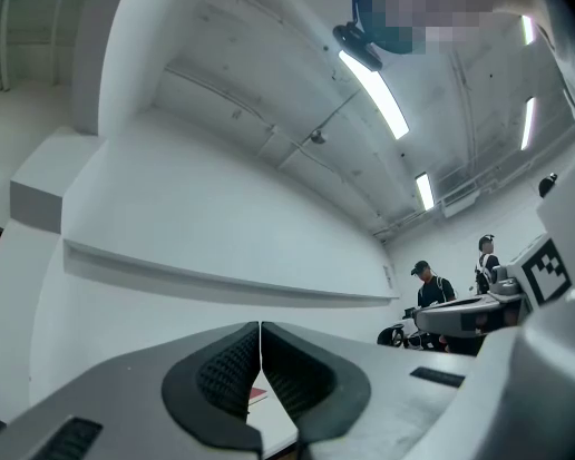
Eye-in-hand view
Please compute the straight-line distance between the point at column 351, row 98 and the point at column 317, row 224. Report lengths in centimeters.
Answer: approximately 163.3 cm
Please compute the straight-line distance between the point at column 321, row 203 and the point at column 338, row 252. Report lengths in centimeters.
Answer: approximately 87.9 cm
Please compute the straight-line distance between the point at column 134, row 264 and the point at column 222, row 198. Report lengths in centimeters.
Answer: approximately 85.0 cm
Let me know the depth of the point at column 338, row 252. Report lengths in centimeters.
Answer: approximately 237.9 cm
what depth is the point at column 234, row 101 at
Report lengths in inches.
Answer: approximately 59.2 in
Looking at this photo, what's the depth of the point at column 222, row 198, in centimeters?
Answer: approximately 135.4 cm
